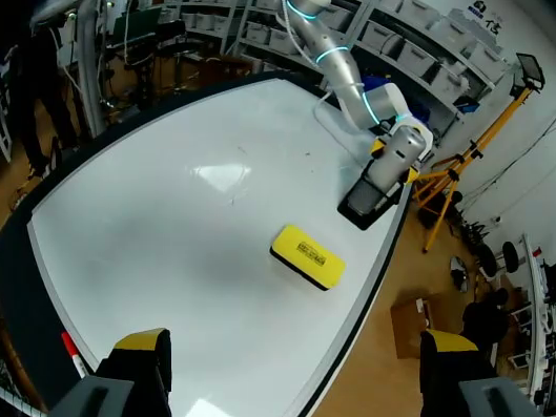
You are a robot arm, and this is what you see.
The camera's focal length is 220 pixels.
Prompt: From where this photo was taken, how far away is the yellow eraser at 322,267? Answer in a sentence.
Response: The yellow eraser at 322,267 sits 32 centimeters from the camera.

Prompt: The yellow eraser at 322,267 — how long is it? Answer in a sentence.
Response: At full length, the yellow eraser at 322,267 measures close to 11 centimeters.

